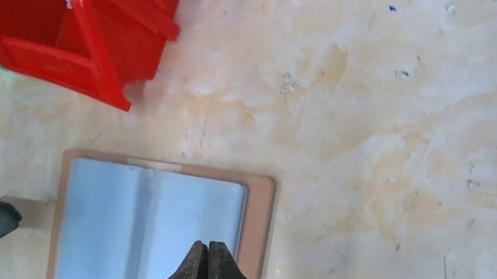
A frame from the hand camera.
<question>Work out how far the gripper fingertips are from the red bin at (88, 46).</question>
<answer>About 12.7cm.</answer>
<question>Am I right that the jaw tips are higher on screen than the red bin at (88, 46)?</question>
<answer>No.</answer>
